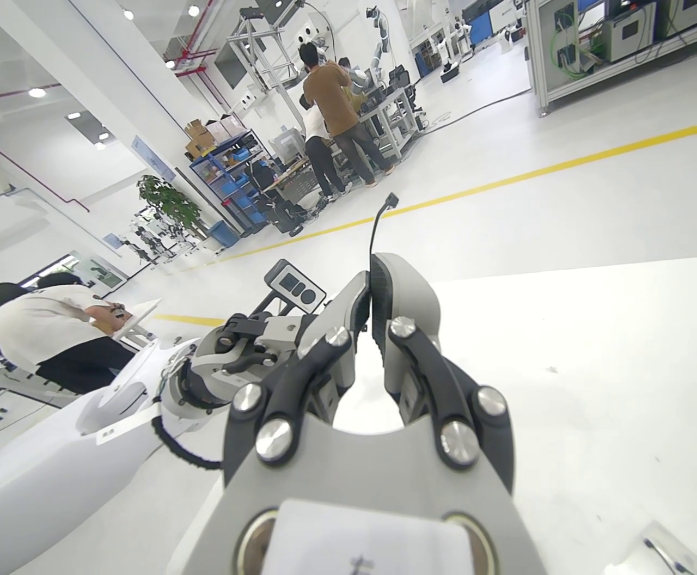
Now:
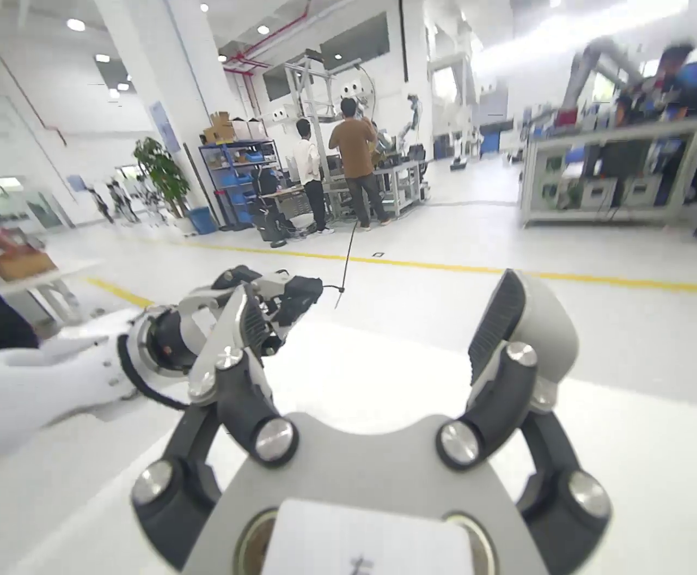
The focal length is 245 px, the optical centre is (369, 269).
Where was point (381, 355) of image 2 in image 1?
hidden
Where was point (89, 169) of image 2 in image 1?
[116, 225]
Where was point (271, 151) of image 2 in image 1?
[254, 142]
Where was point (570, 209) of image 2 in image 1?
[598, 68]
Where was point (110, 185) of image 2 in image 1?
[138, 232]
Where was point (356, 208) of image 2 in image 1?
[356, 167]
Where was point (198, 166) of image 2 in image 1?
[197, 185]
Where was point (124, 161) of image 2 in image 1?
[139, 206]
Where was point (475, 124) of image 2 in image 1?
[455, 12]
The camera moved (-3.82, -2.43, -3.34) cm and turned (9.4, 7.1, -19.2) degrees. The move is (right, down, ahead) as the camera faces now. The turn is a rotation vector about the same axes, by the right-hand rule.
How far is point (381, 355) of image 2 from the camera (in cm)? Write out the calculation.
Same point in image 1: hidden, so can't triangulate
Depth by eye ≈ 55.4 cm
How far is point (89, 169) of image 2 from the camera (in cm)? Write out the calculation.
Same point in image 1: (116, 225)
Lens distortion: small
Corrected for the turn = (116, 225) rotated by (-9.4, -7.1, 19.2) degrees = (85, 168)
Parallax in x = 85 − 89 = -4 px, too small to triangulate
Depth by eye ≈ 488.5 cm
